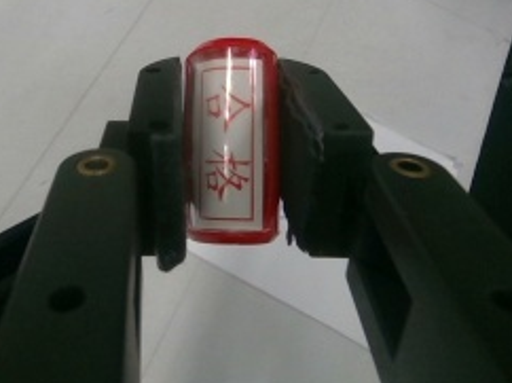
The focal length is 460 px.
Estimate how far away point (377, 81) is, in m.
0.257
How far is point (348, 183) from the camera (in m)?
0.084
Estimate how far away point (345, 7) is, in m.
0.272
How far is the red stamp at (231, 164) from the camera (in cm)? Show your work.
Real size ≈ 4.4 cm
Edges: (231, 39), (231, 244)
Size in pixels = 244 − 39 = 205 px
Depth = focal length × real size ÷ size in pixels = 460 × 4.4 ÷ 205 = 9.9 cm
